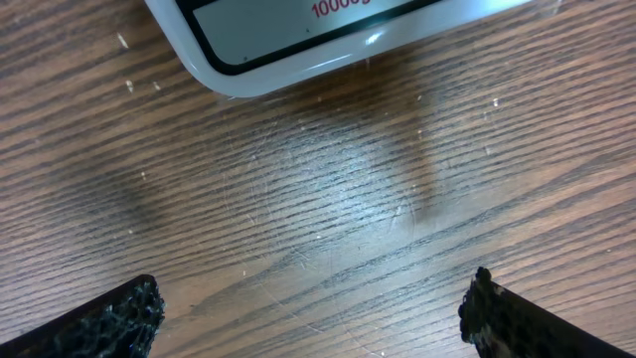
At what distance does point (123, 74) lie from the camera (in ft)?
0.27

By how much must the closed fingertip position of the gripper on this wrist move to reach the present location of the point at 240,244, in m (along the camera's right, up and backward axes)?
(-0.027, 0.011, -0.019)

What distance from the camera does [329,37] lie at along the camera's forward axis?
6.5 cm

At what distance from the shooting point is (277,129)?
0.09 m

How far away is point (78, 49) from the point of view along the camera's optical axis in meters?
0.08

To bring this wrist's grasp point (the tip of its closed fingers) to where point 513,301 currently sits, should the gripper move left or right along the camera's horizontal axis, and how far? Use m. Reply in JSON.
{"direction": "right", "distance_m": 0.048}

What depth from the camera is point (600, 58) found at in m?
0.09

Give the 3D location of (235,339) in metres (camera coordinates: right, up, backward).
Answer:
(-0.038, -0.072, -0.144)

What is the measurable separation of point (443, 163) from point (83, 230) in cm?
12.0

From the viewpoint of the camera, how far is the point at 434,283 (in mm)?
130

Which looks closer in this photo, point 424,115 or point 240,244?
point 424,115

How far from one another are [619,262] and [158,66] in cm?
17.9

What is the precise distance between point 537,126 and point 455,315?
0.09 metres

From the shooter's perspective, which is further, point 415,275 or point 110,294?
point 415,275

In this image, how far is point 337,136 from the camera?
9.4 cm

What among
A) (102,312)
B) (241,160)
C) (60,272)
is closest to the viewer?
(102,312)

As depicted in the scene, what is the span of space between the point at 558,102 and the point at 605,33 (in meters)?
0.02

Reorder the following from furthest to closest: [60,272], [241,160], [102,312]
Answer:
[60,272]
[241,160]
[102,312]

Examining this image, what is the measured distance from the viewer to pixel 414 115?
9.1cm

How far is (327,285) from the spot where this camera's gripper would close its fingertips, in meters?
0.03

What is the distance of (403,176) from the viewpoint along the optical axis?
0.335ft

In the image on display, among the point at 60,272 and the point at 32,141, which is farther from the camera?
the point at 60,272

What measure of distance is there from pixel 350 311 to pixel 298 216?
0.184 feet

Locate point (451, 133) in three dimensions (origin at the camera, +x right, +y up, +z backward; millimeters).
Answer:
(39, 14, -95)

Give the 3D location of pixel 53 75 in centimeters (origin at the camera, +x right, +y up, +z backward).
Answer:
(-6.7, 2.6, -8.0)

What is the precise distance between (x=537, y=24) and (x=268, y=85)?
6.8 centimetres

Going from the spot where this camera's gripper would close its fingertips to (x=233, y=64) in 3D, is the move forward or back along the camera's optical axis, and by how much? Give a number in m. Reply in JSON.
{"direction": "back", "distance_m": 0.028}
